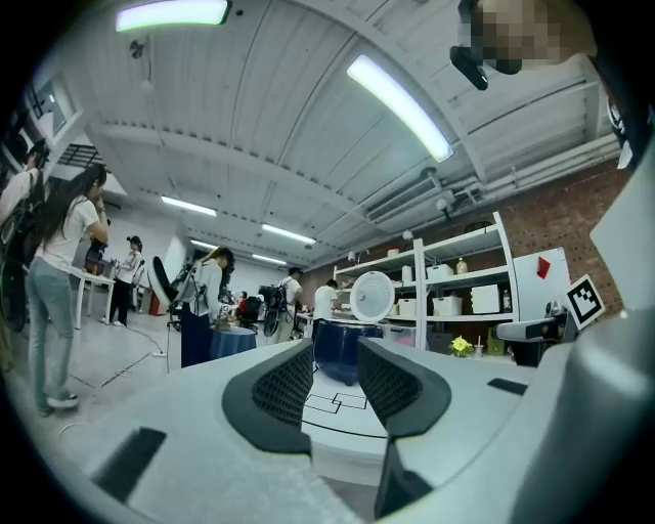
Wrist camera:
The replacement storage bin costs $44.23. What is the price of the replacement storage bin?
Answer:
$44.23
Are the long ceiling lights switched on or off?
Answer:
Switched on
By how much does the camera's distance to the spot at (311,264) exceed its distance to the spot at (238,313), in metres?
Answer:
1.80
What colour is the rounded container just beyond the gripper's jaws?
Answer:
Dark blue
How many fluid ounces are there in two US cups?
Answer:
There are 16 US fluid ounces in two US cups.
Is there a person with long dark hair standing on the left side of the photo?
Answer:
Yes, a person with long dark hair is standing on the left.
